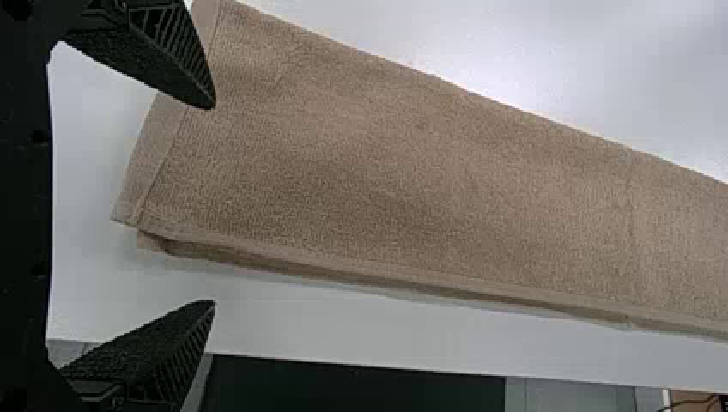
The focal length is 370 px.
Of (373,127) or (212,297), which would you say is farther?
(373,127)

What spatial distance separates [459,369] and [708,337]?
293 millimetres

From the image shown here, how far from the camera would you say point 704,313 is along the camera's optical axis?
35.6cm

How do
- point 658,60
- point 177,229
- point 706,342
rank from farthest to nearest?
point 658,60 → point 706,342 → point 177,229

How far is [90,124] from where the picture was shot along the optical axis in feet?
0.674

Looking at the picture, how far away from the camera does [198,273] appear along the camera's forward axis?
0.683 ft

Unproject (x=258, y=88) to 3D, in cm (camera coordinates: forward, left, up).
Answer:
(24.8, 7.1, 7.8)

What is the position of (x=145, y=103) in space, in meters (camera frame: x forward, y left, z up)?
(0.219, 0.130, 0.060)

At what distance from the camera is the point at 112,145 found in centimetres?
20.7

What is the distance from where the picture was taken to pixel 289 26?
25.5 centimetres

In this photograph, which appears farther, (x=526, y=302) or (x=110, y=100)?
(x=526, y=302)

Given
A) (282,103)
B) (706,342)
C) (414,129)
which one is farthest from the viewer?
(706,342)

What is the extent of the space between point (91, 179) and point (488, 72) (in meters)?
0.312

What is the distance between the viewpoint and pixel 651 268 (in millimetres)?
343

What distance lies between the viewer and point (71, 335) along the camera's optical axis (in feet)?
0.595

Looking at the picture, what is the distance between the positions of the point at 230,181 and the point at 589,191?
0.997 feet

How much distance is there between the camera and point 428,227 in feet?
0.892

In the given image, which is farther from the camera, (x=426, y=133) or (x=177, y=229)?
(x=426, y=133)

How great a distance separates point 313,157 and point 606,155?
28.0cm

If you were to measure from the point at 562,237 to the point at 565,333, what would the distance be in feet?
0.260

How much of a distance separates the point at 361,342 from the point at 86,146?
0.638 ft

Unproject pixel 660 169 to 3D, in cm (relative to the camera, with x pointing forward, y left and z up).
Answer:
(37.2, -30.0, 3.6)

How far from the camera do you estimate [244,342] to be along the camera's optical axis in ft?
0.686
